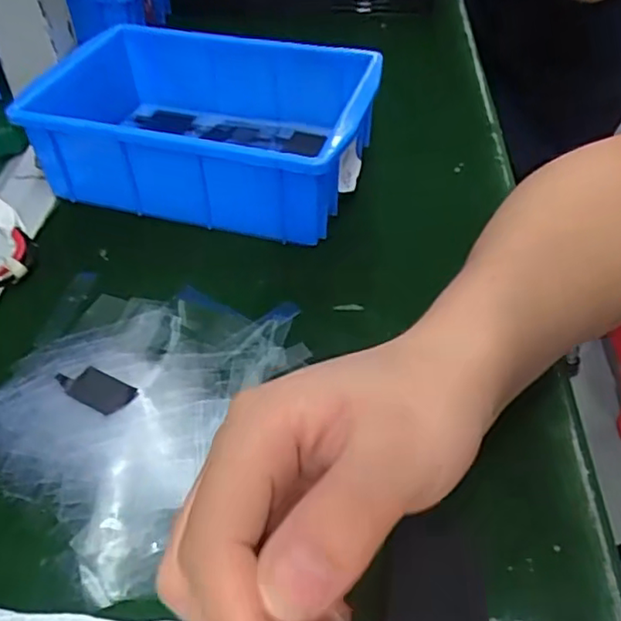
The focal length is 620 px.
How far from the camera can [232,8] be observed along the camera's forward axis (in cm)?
62.4

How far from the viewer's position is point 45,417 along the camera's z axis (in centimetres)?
28.2

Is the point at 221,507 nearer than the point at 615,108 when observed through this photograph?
Yes

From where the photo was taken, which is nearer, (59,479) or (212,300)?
(59,479)

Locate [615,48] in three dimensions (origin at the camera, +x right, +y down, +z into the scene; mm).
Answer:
(362, -312, 739)

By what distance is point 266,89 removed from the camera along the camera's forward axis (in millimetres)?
423

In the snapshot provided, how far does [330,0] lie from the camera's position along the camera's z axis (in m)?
0.577

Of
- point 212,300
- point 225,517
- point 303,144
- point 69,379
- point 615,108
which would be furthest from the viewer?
point 615,108

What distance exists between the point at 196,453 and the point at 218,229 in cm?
15.1

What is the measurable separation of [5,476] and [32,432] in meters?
0.022

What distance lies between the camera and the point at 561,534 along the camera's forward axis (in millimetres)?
244

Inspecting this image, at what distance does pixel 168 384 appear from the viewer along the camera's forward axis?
295 mm

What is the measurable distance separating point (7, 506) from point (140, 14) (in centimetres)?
41.8

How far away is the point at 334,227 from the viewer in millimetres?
373

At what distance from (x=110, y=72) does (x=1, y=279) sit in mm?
178

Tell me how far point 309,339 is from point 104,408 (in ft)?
0.343

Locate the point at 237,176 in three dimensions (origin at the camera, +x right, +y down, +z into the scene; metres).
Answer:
(-0.039, -0.072, 0.333)

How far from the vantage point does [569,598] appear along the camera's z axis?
8.99 inches

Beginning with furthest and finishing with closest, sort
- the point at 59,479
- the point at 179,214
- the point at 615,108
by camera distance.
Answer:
the point at 615,108 → the point at 179,214 → the point at 59,479

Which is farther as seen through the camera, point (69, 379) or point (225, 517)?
point (69, 379)

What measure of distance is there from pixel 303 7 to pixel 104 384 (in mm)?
448

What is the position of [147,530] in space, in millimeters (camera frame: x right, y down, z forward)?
(-66, 88, 247)

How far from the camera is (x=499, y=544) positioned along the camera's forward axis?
24.0cm
